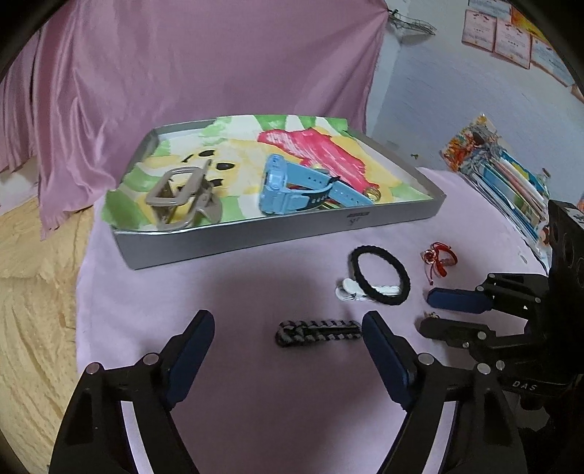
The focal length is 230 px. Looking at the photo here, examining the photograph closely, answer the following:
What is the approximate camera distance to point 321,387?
0.354 feet

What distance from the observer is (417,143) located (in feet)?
3.385

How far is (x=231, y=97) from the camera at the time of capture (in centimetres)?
71.3

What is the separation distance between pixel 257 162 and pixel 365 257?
17.6cm

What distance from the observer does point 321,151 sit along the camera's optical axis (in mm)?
318

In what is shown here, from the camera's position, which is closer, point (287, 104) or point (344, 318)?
point (344, 318)

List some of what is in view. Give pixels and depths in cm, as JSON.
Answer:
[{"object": "black-and-grey woven strap", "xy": [318, 332], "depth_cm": 12.7}]

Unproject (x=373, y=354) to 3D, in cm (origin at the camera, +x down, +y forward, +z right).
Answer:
(4.7, 9.2, 3.9)

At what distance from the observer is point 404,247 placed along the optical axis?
0.201m

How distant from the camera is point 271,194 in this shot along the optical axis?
0.162m

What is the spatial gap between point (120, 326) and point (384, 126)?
1571mm

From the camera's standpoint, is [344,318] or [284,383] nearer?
[284,383]

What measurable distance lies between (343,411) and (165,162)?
301 millimetres

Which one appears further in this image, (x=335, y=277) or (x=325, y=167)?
(x=325, y=167)

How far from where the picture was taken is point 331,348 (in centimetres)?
12.6

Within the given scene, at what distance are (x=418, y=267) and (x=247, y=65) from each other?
921 millimetres

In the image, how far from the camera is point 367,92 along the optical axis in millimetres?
943

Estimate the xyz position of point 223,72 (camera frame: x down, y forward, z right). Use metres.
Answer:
(-0.696, 0.619, -0.247)
